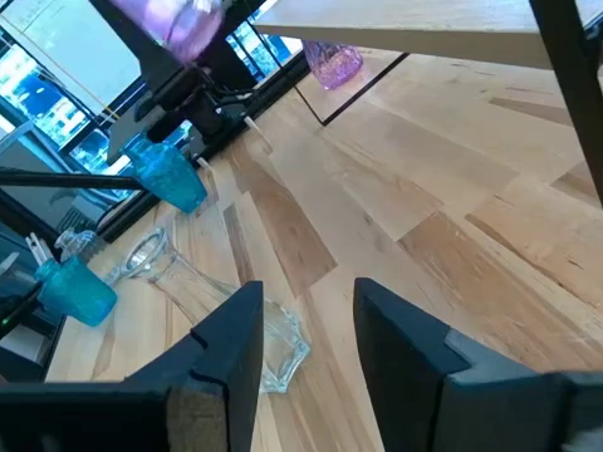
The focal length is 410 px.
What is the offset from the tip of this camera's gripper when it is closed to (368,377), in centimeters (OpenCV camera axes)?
(1.3, 1.5, -1.6)

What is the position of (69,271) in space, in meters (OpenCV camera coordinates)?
(-0.297, 0.059, 0.497)

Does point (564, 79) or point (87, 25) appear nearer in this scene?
point (564, 79)

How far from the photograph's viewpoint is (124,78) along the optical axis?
114.16 inches

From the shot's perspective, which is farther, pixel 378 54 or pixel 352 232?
pixel 378 54

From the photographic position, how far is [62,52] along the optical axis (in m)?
2.722

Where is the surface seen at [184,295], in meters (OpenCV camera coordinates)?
(-0.126, 0.075, 0.428)

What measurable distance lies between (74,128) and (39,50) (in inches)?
23.53

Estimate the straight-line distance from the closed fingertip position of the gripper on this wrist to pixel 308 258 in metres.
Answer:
0.244

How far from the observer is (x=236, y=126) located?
70.2 centimetres

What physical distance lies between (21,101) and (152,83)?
3036mm

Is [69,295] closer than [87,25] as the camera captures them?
Yes

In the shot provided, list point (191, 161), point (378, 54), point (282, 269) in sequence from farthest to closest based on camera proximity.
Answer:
point (191, 161), point (378, 54), point (282, 269)

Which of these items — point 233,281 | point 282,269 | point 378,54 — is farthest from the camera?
point 378,54

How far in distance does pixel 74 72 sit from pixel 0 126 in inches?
28.23

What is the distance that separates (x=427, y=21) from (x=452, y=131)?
0.217 m

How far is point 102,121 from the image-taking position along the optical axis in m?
3.066

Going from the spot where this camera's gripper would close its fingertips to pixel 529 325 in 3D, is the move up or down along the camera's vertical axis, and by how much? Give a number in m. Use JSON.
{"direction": "down", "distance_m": 0.031}

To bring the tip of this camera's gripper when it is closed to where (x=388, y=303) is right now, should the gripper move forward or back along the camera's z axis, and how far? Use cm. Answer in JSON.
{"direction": "back", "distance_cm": 2.0}

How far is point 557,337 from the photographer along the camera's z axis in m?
0.200

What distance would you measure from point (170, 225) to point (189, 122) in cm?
22.2

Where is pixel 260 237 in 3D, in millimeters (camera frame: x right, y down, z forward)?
(-43, 12, 423)

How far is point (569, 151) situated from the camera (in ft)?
0.880

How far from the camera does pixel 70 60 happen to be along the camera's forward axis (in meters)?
2.763

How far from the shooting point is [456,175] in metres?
0.315

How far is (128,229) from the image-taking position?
0.733m

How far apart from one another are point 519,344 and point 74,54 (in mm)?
3314
